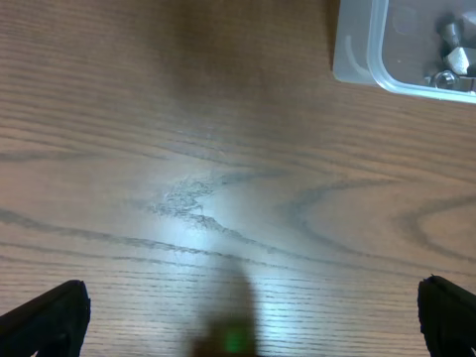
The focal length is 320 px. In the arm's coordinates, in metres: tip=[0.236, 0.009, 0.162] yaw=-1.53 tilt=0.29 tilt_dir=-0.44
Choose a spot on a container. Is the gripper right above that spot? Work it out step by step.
Container: pixel (391, 48)
Spot straight below the gripper: (234, 177)
Gap right in the picture ≈ 0.125 m
Gap up in the picture ≈ 0.103 m
Picture right, in the arm's axes = (cos(yaw), sin(yaw)) = (cos(-1.53), sin(-1.53)) = (0.041, -0.999)
Picture up, in the arm's axes = (-sin(yaw), cos(yaw)) = (0.999, 0.041)
Move = gap right × picture right + gap up × picture up = 0.125 × (0.041, -0.999) + 0.103 × (0.999, 0.041) = (0.108, -0.121) m
Goal = tip + move = (0.236, 0.009) + (0.108, -0.121) = (0.344, -0.112) m
Distance to move = √(0.108² + (-0.121)²) = 0.162 m
Lined up (within 0.02 m)? 0.162 ≥ 0.02, so no
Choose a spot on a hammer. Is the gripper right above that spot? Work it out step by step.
Hammer: pixel (463, 58)
Spot straight below the gripper: (234, 177)
Gap right in the picture ≈ 0.182 m
Gap up in the picture ≈ 0.097 m
Picture right, in the arm's axes = (cos(yaw), sin(yaw)) = (cos(-1.53), sin(-1.53)) = (0.041, -0.999)
Picture up, in the arm's axes = (-sin(yaw), cos(yaw)) = (0.999, 0.041)
Move = gap right × picture right + gap up × picture up = 0.182 × (0.041, -0.999) + 0.097 × (0.999, 0.041) = (0.104, -0.178) m
Goal = tip + move = (0.236, 0.009) + (0.104, -0.178) = (0.340, -0.169) m
Distance to move = √(0.104² + (-0.178)²) = 0.206 m
Lined up (within 0.02 m)? 0.206 ≥ 0.02, so no
